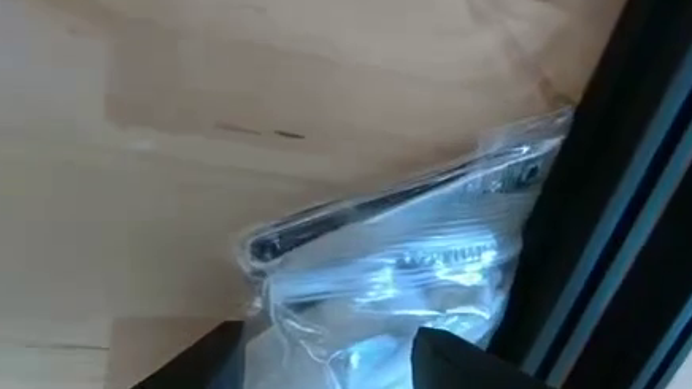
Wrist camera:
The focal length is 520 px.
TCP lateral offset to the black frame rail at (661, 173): Right: 0.083 meters.
